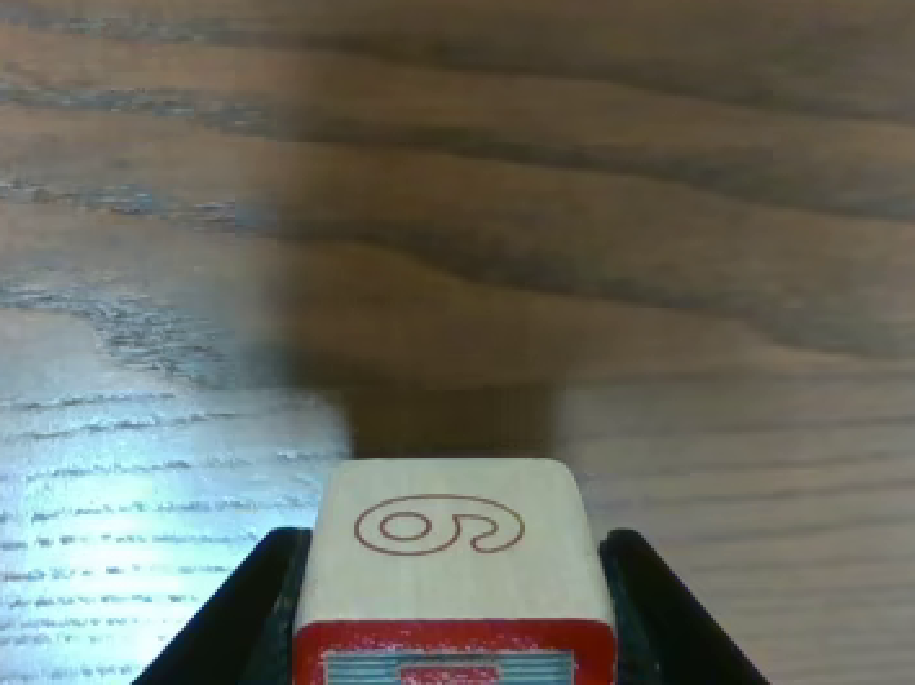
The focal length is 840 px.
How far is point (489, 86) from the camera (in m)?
0.114
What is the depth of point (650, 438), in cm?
12.4
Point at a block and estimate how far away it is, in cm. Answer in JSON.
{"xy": [456, 613], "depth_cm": 7.5}
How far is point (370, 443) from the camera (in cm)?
12.1
